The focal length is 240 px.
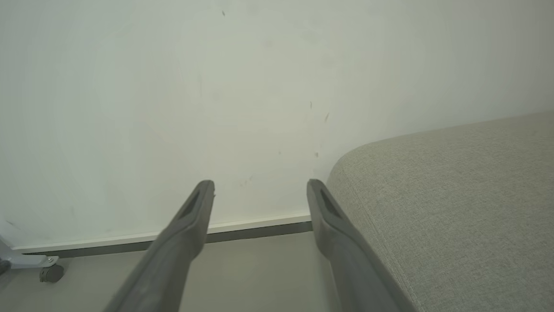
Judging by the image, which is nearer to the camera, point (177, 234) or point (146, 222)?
point (177, 234)

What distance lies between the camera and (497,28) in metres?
0.46

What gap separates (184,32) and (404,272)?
21.07 inches

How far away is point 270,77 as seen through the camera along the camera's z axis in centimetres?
51.3

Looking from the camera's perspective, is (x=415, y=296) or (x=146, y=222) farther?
(x=146, y=222)

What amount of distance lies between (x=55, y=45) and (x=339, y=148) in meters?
0.66

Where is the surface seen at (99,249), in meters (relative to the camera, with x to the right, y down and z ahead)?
(-0.607, 0.317, 0.739)

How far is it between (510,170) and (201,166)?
22.67 inches

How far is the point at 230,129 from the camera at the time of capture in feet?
1.84

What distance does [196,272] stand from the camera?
63.7 cm

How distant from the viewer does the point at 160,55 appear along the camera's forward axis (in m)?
0.50

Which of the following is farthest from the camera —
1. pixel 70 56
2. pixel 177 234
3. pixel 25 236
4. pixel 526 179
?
pixel 25 236

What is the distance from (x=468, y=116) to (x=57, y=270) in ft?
4.07

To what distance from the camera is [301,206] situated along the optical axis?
2.141 ft

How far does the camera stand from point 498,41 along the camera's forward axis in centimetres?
47.0

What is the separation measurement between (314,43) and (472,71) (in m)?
0.33

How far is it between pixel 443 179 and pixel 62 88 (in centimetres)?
75.5

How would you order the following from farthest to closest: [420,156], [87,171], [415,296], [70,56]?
[87,171] > [70,56] > [420,156] > [415,296]

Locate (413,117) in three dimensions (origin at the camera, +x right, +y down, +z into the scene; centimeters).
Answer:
(30.6, -8.6, 54.2)

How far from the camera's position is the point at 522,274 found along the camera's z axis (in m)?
0.17

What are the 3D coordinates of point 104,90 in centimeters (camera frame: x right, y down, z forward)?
(-39.0, -14.9, 52.7)

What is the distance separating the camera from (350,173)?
37.5cm

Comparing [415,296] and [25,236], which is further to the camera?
[25,236]
